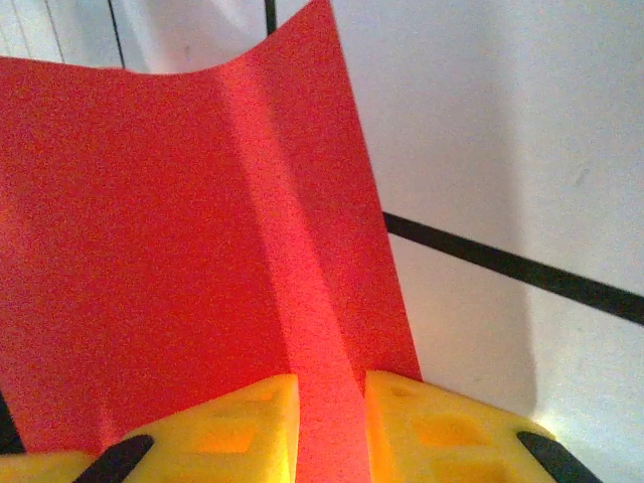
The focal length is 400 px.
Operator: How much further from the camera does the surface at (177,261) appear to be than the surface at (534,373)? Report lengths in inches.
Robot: ~2.4 in.
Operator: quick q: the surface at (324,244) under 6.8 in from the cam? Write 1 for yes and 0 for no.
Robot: 1
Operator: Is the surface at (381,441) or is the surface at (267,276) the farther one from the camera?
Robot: The surface at (267,276).
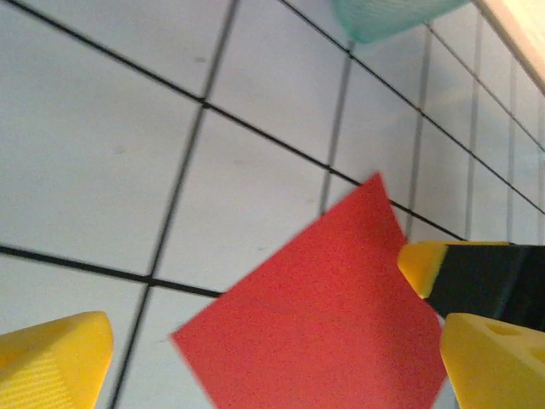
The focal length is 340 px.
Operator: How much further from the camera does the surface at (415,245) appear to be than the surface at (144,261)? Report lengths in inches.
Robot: ~2.0 in.
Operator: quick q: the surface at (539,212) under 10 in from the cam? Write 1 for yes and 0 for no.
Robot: 0
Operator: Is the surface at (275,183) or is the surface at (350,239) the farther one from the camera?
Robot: The surface at (350,239).
